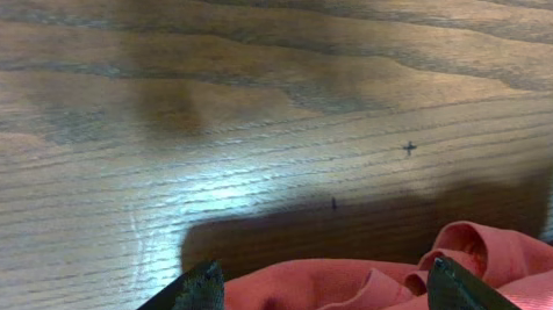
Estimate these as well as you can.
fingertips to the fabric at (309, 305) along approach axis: 2.6 cm
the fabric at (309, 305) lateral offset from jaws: 0.5 cm left
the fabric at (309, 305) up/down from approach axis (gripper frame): 4.1 cm down
